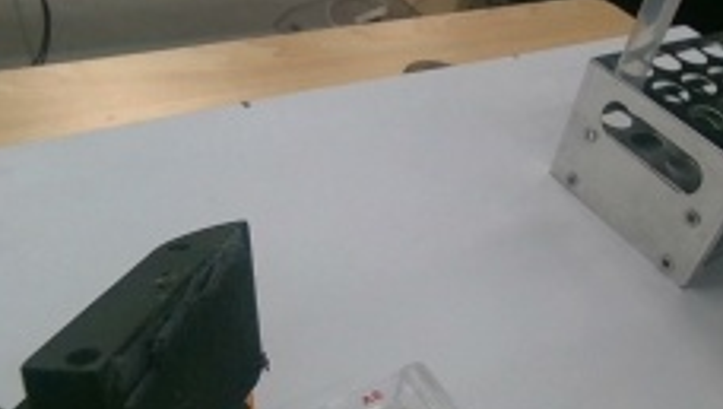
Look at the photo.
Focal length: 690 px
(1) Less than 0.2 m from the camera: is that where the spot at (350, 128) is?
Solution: no
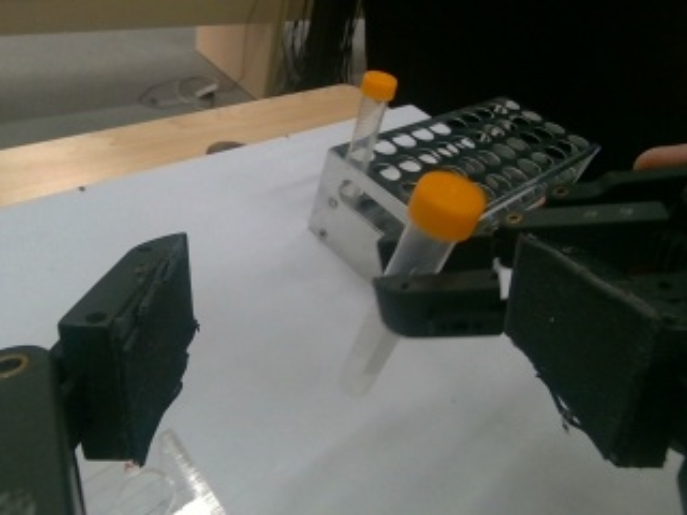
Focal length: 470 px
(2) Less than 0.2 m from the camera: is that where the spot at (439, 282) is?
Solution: yes
